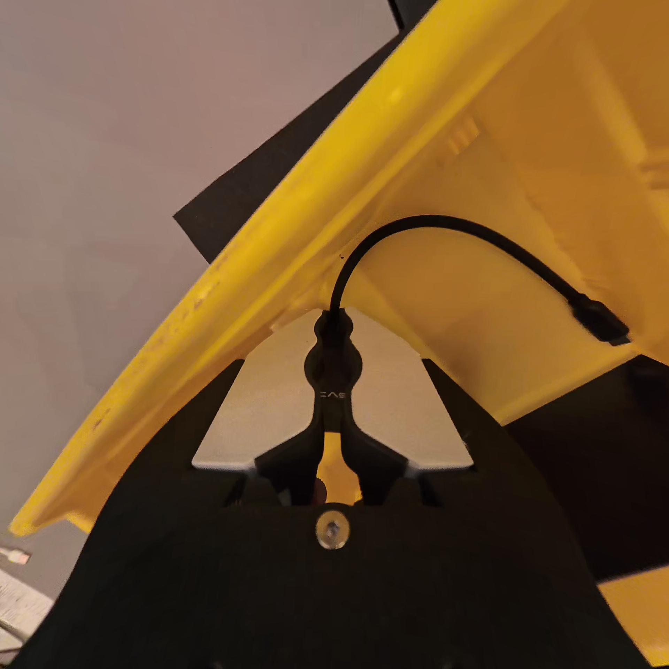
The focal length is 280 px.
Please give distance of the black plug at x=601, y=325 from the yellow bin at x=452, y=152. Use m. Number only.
0.104
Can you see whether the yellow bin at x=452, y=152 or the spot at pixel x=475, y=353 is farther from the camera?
spot at pixel x=475, y=353
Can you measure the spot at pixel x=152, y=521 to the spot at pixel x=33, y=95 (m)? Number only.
0.204
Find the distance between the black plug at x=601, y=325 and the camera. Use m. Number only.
0.130
